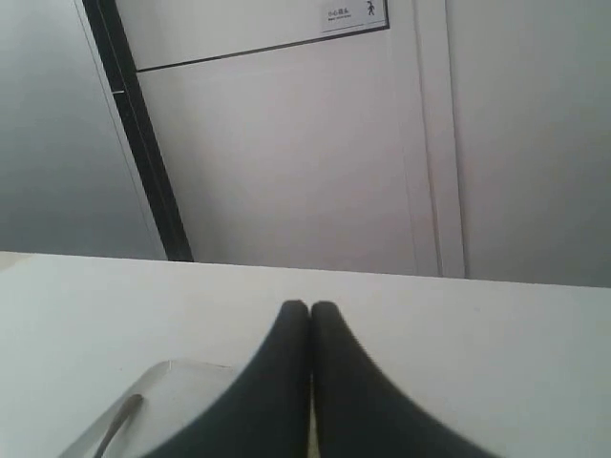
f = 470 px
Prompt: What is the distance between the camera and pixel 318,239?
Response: 1.31 metres.

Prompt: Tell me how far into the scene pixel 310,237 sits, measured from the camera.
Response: 1.32 metres.

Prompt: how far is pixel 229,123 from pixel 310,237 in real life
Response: 0.39 metres.

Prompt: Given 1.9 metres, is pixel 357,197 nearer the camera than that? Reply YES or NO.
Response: YES.

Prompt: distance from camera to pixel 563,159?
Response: 0.96 metres.

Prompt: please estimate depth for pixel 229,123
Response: 1.29 metres.

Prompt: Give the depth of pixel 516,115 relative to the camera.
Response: 0.97 metres.

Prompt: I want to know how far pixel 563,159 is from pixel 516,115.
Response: 0.13 metres.

